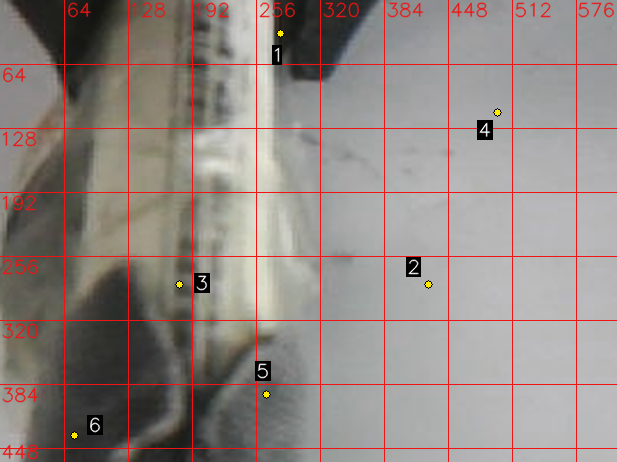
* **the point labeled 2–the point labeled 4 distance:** 2.2 cm.
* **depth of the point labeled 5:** 8.2 cm.
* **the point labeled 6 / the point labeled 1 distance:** 4.8 cm.
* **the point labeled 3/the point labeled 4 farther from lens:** The point labeled 4.
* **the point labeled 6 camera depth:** 7.9 cm.
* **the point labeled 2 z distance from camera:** 11.2 cm.
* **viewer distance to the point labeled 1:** 11.0 cm.
